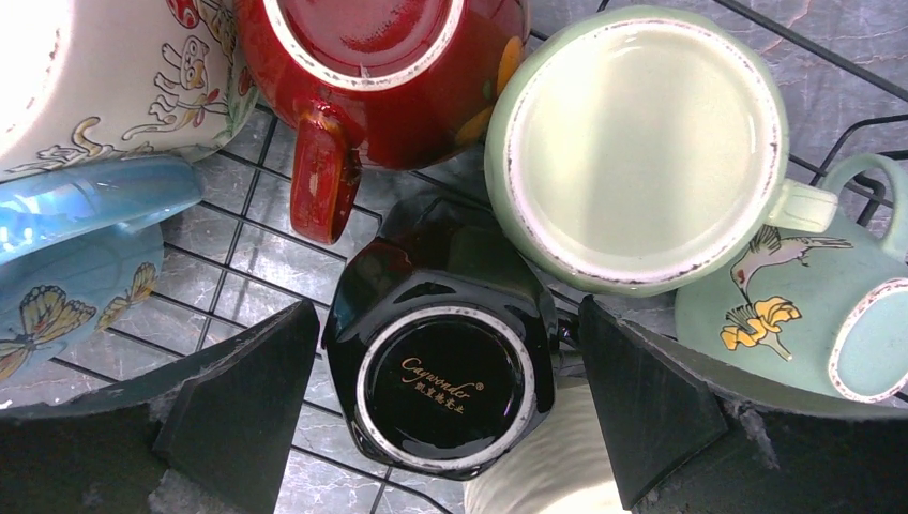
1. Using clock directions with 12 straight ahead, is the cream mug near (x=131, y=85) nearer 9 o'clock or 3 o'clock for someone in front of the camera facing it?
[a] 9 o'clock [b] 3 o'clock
b
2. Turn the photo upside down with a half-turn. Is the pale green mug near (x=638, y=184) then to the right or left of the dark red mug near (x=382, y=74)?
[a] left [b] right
a
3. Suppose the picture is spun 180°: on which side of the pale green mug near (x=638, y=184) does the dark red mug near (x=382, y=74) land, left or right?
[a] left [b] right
b
